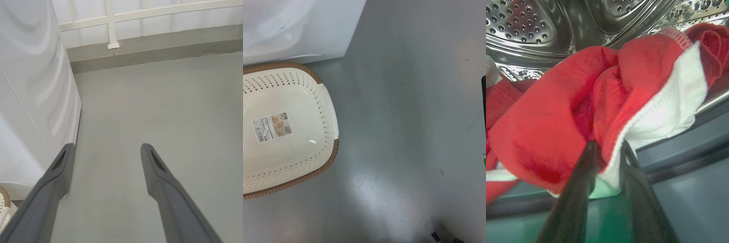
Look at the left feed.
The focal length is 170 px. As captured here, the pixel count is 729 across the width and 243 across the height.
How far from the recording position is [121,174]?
469 mm

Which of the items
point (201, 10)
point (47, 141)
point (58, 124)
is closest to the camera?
point (47, 141)

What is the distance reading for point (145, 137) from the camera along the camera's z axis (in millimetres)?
560

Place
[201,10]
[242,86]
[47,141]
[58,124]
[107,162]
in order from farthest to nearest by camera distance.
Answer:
[201,10]
[242,86]
[107,162]
[58,124]
[47,141]

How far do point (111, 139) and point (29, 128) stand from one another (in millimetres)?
325

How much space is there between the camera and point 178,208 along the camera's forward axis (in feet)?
0.216

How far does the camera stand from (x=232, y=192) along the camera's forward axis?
419 mm

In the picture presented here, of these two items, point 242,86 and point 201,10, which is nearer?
point 242,86

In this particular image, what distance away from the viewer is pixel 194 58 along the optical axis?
0.909 metres

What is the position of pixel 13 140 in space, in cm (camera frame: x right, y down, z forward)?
(-17.0, 3.1, 24.3)

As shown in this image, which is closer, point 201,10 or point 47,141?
point 47,141

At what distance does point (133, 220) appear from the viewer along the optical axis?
1.252 ft

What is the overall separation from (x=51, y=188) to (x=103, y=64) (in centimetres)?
90.3

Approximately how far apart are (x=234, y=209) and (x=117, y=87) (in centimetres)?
59.8

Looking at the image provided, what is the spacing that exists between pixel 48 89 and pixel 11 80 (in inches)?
5.42

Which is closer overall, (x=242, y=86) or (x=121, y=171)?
(x=121, y=171)

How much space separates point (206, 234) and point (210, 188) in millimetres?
438

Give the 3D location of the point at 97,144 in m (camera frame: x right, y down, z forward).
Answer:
(-0.081, 0.077, 0.554)

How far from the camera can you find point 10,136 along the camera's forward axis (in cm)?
23.6

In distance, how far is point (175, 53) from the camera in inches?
35.63

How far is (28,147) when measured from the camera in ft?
0.870

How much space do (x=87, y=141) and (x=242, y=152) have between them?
463 mm

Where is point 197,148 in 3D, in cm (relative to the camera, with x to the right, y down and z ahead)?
(22.5, 8.1, 51.6)
